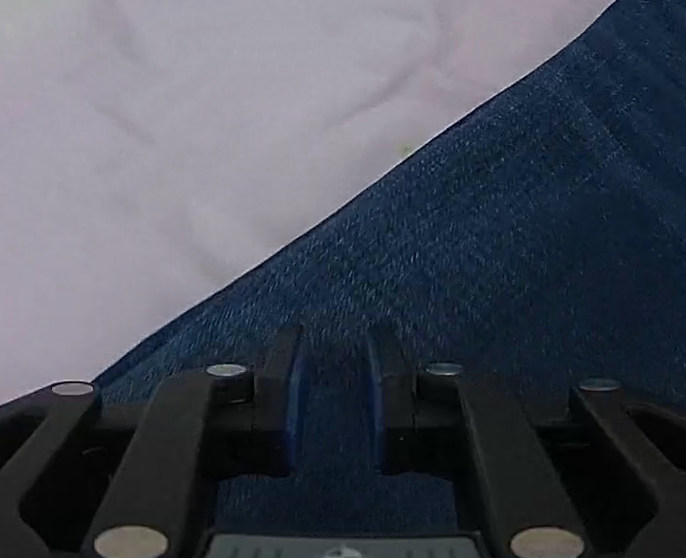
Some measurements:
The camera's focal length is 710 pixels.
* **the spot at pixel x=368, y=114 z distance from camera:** 23cm.
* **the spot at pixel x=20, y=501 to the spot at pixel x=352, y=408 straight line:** 11cm.
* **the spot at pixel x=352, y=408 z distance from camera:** 17cm.
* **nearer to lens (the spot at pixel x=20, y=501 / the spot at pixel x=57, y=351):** The spot at pixel x=20, y=501.
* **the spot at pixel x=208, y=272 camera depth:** 21cm.
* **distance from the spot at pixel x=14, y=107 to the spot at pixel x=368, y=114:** 13cm.
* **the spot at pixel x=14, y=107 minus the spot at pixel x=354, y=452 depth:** 7cm.
